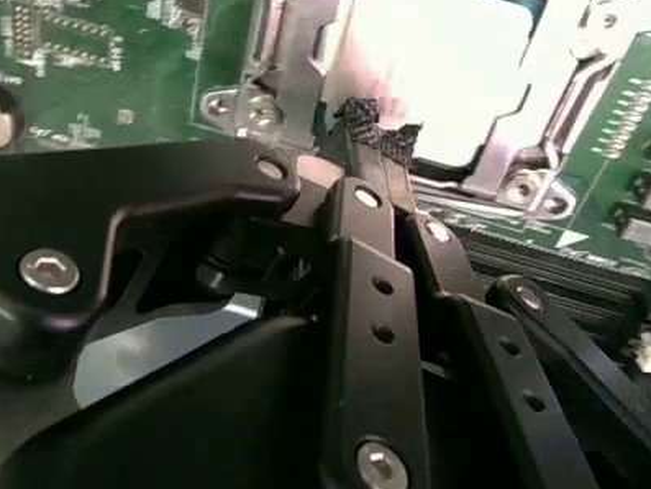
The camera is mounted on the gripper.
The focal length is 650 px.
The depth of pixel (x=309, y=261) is 11.0 centimetres.
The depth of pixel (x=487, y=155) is 16.1 centimetres.
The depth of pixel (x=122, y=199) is 8.7 centimetres.
